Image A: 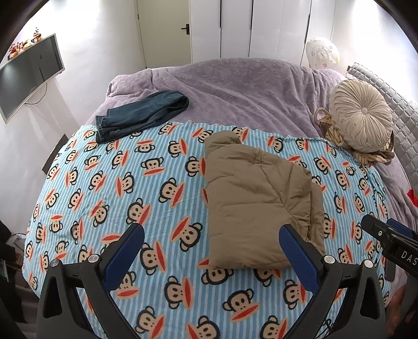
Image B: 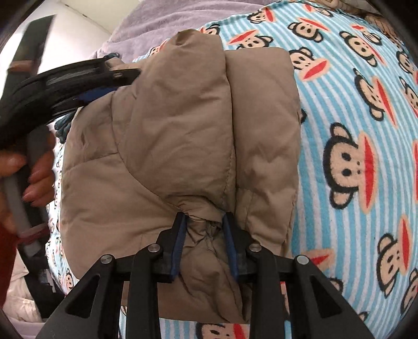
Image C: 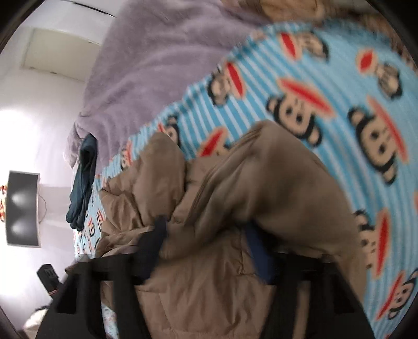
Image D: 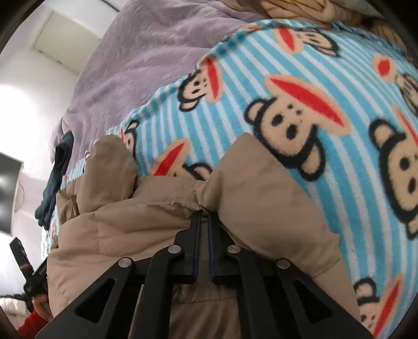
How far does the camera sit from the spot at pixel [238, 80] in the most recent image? 138 mm
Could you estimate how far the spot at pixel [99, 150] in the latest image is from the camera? 147 mm
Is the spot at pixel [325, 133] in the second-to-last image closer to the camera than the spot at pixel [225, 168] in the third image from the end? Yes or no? No
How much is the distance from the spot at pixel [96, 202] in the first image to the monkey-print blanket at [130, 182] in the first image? 139 mm
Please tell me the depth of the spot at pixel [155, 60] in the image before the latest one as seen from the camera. 352 mm
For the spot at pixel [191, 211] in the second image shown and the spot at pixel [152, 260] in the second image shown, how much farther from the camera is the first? 45 mm
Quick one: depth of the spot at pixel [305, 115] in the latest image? 93 mm
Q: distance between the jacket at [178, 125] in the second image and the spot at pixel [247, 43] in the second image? 247 mm
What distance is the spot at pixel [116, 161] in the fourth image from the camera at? 154 mm
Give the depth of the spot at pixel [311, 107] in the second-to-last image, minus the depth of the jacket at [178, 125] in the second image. 33 mm
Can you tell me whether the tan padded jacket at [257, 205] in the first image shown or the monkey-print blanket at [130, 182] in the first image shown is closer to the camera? The tan padded jacket
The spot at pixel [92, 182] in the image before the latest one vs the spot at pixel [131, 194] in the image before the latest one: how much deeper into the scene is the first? 290 mm
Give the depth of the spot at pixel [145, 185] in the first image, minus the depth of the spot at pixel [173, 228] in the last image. 343 mm
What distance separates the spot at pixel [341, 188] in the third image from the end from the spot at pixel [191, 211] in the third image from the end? 135 mm
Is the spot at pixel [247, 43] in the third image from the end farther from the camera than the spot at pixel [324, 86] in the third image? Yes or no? Yes
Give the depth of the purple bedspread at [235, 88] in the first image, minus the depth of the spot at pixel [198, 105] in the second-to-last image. 557 mm
